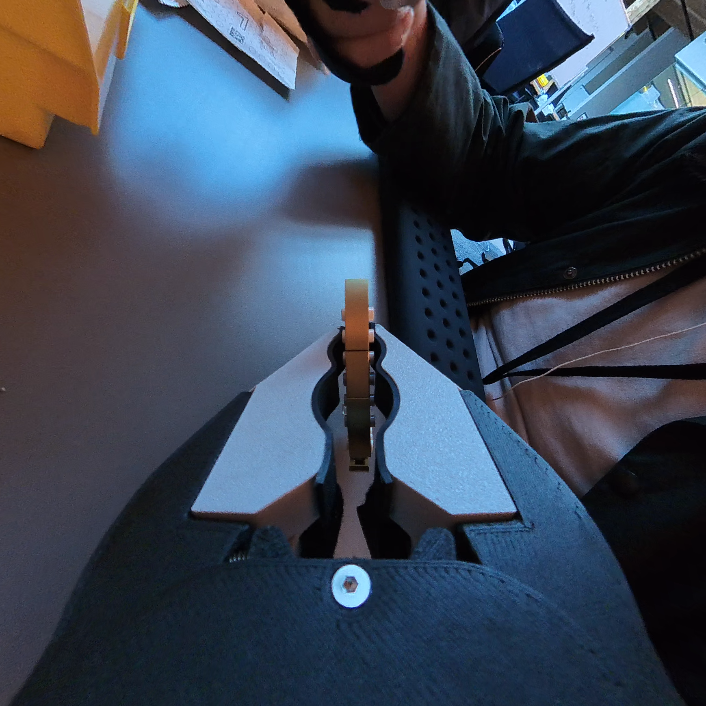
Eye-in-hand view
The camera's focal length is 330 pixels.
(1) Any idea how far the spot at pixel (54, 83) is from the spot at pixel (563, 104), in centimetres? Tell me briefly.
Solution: Straight line: 677 cm.
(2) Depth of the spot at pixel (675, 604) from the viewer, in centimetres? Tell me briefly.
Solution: Looks like 21 cm.
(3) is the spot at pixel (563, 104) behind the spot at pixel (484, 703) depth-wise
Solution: Yes.
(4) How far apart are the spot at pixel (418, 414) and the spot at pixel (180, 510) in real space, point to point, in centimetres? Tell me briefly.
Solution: Estimated: 6 cm.
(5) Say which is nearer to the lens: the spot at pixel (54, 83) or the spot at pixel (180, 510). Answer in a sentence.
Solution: Pretty sure it's the spot at pixel (180, 510).
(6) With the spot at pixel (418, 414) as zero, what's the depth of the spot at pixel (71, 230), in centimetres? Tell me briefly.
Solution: by 6 cm
